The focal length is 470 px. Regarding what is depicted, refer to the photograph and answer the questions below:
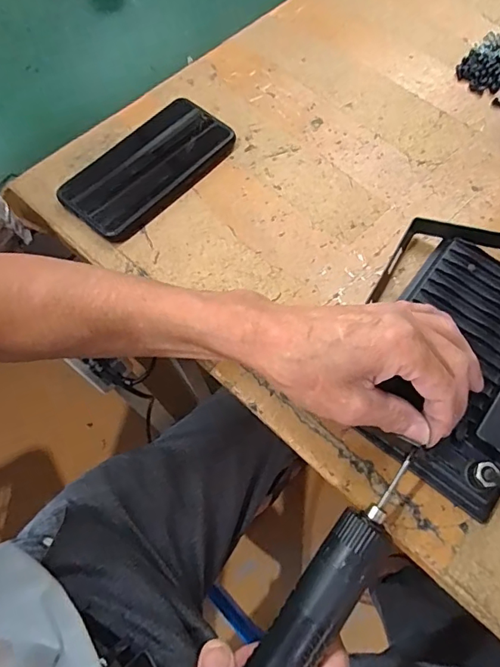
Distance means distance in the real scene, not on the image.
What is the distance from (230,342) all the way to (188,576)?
0.344 metres

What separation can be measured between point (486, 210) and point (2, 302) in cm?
38.6

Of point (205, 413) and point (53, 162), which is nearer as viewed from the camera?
point (53, 162)

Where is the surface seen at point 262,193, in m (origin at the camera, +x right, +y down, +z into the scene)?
(0.014, -0.129, 0.426)

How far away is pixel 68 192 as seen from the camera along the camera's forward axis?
432 millimetres

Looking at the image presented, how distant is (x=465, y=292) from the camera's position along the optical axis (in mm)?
344

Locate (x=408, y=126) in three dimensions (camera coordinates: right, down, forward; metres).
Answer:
(0.159, -0.206, 0.447)

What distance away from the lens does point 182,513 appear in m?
0.526

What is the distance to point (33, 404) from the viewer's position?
3.971 feet

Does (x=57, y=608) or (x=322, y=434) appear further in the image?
(x=57, y=608)

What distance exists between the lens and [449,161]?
429 millimetres

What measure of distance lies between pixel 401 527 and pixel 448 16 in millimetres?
549

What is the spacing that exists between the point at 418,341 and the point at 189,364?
0.450 meters

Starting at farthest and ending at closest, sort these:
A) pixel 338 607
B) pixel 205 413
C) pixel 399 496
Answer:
pixel 205 413
pixel 399 496
pixel 338 607

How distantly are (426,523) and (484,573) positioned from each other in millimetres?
44

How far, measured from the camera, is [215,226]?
41.3 centimetres

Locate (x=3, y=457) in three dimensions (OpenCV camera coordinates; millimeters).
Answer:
(-579, 290, 1200)

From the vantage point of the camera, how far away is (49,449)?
1203 millimetres

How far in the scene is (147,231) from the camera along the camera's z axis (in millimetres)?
417

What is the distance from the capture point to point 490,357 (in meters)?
0.323

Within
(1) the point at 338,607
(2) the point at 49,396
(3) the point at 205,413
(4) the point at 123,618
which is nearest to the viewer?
(1) the point at 338,607

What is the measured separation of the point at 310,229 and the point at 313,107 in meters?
0.150

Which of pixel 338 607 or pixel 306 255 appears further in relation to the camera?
pixel 306 255
